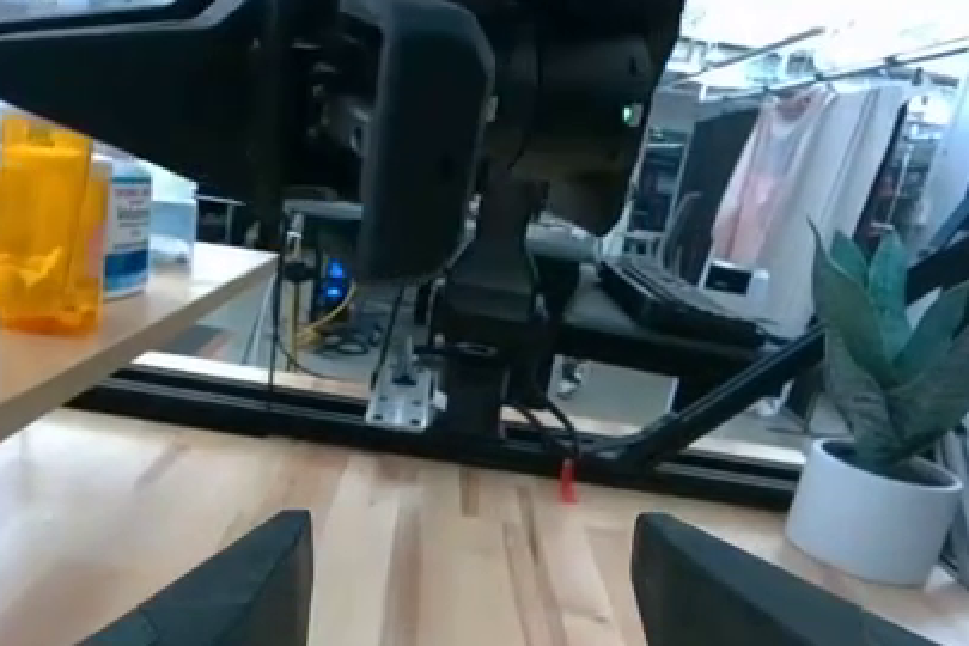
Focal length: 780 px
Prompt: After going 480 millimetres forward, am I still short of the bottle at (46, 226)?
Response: no

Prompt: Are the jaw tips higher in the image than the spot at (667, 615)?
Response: yes

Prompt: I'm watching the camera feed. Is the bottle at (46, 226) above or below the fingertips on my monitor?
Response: above

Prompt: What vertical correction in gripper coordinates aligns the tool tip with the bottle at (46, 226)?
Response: 21 millimetres up

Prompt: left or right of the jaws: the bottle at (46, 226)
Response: left

